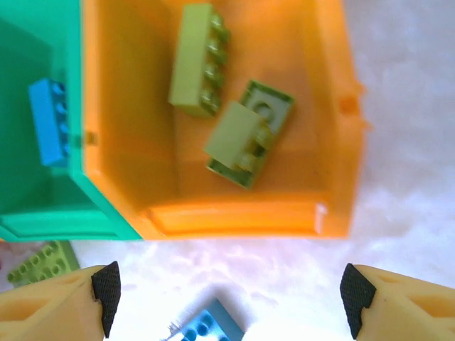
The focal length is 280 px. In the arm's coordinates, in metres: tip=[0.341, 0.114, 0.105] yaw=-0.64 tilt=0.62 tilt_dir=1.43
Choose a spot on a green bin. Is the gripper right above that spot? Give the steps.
Green bin: at (28, 213)
Going straight down, the gripper lands at: (275, 238)
Error right in the image ≈ -0.158 m
Error up in the image ≈ 0.017 m
Image right, in the arm's axes = (cos(yaw), sin(yaw)) = (cos(-0.64), sin(-0.64)) = (0.802, -0.597)
Image up, in the arm's axes = (-sin(yaw), cos(yaw)) = (0.597, 0.802)
Move = error right * image right + error up * image up = -0.158 * (0.802, -0.597) + 0.017 * (0.597, 0.802) = (-0.117, 0.108) m
New position = tip + move = (0.341, 0.114) + (-0.117, 0.108) = (0.224, 0.222) m
Distance to move = sqrt((-0.117)^2 + 0.108^2) = 0.159 m
Lined up (within 0.02 m)? 0.159 >= 0.02, so no
